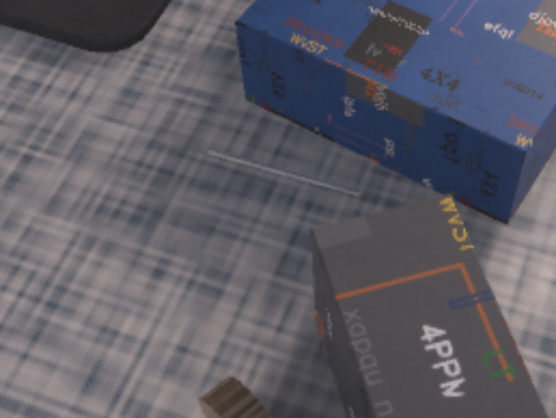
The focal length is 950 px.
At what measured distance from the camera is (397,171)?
0.47 m

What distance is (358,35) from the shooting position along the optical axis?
17.55 inches

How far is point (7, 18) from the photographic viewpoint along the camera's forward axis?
1.756 feet

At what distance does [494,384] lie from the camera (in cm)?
32.2

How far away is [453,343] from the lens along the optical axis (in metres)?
0.33

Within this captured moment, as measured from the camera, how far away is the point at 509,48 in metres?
0.44
